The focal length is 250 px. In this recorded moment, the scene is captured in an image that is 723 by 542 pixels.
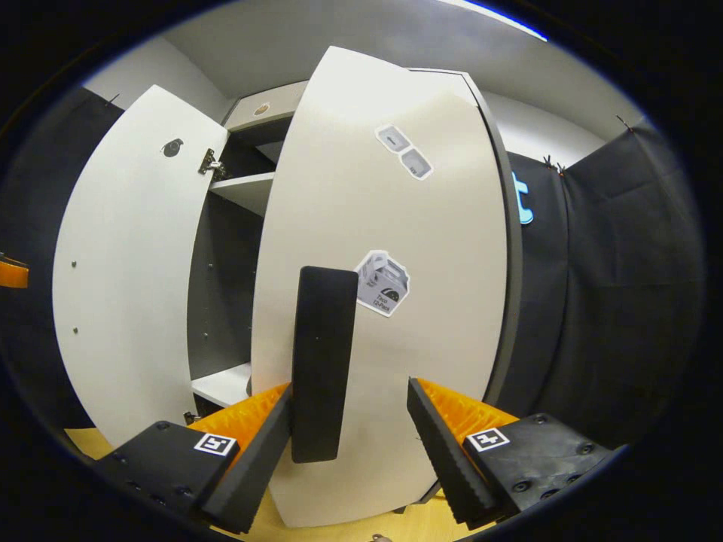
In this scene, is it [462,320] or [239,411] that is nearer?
[239,411]

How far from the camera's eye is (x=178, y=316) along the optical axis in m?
0.322

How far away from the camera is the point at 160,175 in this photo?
0.817 ft

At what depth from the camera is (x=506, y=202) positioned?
23.8 centimetres

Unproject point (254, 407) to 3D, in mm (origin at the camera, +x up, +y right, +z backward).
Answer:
(-84, -57, -99)

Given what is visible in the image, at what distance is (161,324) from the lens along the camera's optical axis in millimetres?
280

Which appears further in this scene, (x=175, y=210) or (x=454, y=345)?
(x=175, y=210)

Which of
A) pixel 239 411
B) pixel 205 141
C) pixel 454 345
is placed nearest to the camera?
pixel 239 411

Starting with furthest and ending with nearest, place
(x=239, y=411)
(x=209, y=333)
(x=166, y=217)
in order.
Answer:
(x=209, y=333) → (x=166, y=217) → (x=239, y=411)

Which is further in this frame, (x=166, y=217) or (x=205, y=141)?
(x=205, y=141)

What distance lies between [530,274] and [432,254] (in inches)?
34.41

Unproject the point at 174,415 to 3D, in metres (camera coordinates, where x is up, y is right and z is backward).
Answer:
(-0.308, -0.345, -0.257)

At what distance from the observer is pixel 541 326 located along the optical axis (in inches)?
30.50

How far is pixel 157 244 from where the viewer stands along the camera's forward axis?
271 millimetres

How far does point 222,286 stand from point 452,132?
530mm

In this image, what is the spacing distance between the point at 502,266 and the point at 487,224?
5.5 cm

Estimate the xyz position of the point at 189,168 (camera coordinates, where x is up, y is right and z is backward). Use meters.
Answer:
(0.214, -0.303, -0.307)

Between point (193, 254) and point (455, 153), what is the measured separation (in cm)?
46.0

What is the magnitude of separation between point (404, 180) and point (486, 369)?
0.814ft

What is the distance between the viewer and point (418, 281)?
0.221 metres

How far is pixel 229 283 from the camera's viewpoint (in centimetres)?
48.0

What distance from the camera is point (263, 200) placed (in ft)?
1.562

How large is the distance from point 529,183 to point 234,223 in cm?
121.4
